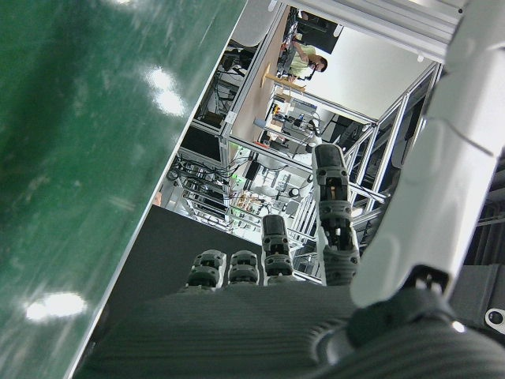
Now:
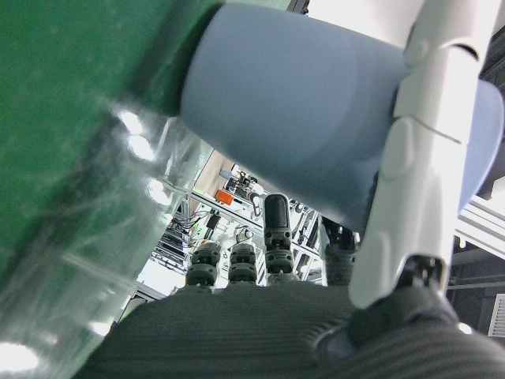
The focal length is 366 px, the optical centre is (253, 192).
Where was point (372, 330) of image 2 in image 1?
on the gripper
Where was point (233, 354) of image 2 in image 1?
on the gripper
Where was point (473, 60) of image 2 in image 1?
out of view
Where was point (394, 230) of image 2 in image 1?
moved
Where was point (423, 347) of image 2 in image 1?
on the gripper
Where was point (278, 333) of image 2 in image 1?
on the gripper
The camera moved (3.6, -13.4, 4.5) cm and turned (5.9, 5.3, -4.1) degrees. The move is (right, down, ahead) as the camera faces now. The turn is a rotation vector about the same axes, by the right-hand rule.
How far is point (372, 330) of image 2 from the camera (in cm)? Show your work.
Same point in image 1: it moves with the camera, so can't triangulate
Depth by eye ≈ 7.2 cm
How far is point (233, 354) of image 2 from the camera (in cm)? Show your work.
Same point in image 1: it moves with the camera, so can't triangulate
Depth by eye ≈ 7.6 cm
